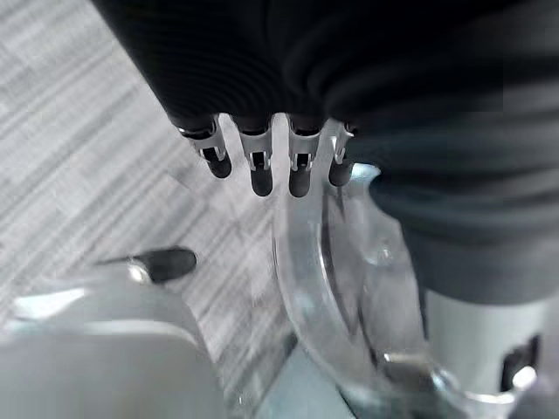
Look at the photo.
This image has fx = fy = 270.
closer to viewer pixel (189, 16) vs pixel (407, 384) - Pixel (189, 16)
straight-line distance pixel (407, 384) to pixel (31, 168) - 678 mm
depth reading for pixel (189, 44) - 62 mm
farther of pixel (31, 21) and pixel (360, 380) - Pixel (31, 21)
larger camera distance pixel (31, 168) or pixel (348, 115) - Pixel (31, 168)
